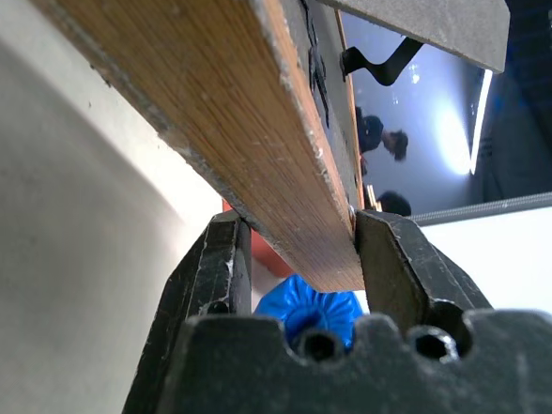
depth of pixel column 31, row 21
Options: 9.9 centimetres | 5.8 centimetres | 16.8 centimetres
16.8 centimetres
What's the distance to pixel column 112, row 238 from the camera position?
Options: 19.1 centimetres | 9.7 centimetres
19.1 centimetres
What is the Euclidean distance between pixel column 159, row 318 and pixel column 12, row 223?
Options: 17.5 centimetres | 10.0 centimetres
10.0 centimetres
